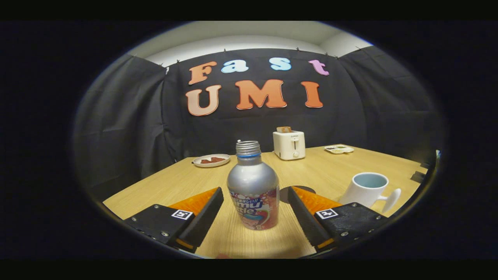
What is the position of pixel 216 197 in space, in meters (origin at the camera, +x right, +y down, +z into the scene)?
(-0.044, 0.080, 0.112)

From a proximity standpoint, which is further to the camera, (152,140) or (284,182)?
(152,140)

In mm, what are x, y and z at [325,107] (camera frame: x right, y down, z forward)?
(548, -366, 819)

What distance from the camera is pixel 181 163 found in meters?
0.558

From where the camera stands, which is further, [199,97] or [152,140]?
[199,97]

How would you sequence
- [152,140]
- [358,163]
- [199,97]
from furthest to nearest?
[199,97], [152,140], [358,163]

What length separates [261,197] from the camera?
0.347ft

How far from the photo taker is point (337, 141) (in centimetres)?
88.6

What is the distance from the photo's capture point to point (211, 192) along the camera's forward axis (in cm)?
12.3

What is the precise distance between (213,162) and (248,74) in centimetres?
79.5

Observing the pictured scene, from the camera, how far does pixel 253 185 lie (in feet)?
0.346

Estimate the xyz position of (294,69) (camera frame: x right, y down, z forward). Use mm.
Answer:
(303, -797, 720)

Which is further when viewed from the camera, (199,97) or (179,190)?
(199,97)

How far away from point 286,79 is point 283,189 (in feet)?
3.014

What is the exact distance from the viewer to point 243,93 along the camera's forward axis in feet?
2.427

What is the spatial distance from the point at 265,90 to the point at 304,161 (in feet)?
2.084

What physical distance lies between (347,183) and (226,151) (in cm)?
72.8

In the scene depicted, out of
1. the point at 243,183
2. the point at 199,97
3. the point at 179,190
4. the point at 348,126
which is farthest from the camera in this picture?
the point at 348,126

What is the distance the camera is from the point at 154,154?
582 mm

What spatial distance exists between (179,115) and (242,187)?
2.872 feet

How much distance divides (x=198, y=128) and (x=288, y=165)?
638mm

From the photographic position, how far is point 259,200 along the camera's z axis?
105mm

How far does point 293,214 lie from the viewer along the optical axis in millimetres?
167
